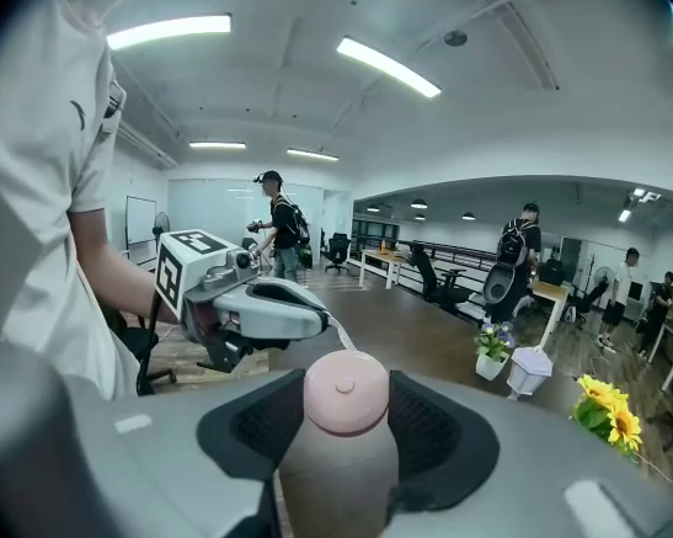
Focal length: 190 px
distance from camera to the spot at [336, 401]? Roughly 3.5 inches from the viewpoint.
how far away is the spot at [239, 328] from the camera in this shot It's roughly 6.1 inches from the lens.
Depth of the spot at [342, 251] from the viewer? 182.5 inches or so.
